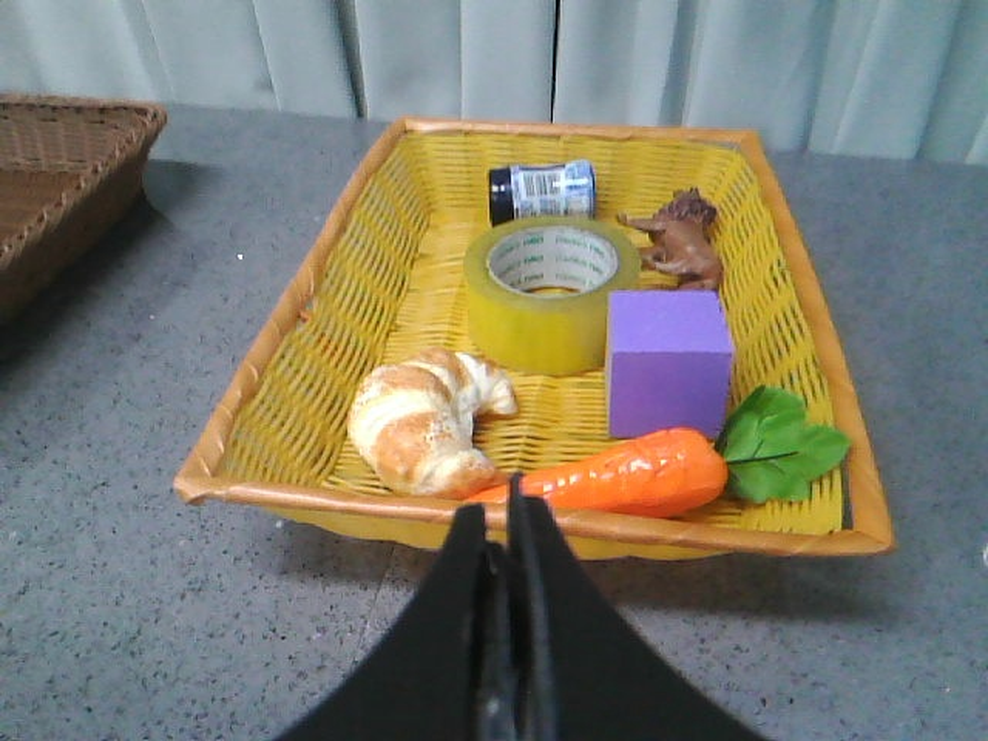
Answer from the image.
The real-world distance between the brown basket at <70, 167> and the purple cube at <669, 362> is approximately 545 mm.
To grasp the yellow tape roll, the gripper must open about 84 mm.
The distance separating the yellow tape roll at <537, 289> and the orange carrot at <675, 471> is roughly 210 mm.
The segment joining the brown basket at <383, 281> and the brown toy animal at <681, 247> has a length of 204 mm.
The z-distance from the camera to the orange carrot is 347 mm.
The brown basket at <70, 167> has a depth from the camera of 650 mm.
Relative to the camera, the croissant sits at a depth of 360 mm.
